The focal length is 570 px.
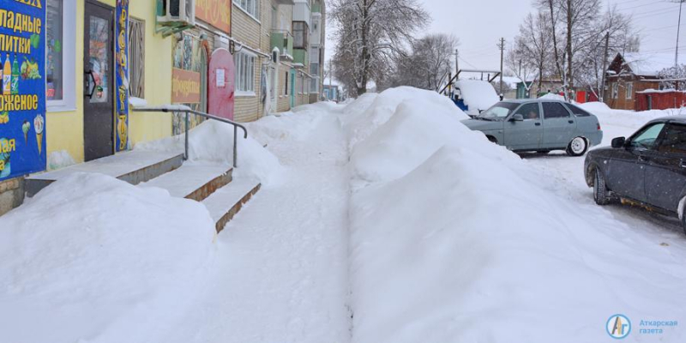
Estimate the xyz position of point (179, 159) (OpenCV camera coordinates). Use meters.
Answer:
(-2.53, -0.18, 8.88)

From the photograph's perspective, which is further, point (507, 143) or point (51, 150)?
point (507, 143)

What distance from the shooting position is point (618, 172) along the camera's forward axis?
8023 millimetres

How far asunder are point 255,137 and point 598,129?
28.8 ft

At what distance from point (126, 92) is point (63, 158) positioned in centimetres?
214

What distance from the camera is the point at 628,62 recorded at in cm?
5197

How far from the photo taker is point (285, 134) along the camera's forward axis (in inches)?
686

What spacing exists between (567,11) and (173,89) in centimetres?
3755

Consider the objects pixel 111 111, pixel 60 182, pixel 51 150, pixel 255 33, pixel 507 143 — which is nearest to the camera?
pixel 60 182

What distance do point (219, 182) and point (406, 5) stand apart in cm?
3339

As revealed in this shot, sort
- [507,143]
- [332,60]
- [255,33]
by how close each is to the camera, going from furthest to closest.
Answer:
[332,60]
[255,33]
[507,143]

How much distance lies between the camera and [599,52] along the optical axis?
5719 cm

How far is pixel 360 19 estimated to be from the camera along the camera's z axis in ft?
128

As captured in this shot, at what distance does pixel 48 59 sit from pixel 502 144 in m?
10.0

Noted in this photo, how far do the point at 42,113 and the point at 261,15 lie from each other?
1688cm

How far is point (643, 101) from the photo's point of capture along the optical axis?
38781 mm

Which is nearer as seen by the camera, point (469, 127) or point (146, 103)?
point (146, 103)

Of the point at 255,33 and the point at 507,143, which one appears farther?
the point at 255,33

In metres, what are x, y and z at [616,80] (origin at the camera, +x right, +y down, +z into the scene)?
(26.00, -8.69, 54.56)

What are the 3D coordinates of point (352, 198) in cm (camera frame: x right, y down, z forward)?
(13, 38, 805)

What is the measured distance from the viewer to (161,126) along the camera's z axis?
34.4 feet

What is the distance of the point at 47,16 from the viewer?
263 inches

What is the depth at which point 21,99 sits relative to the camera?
5.83m
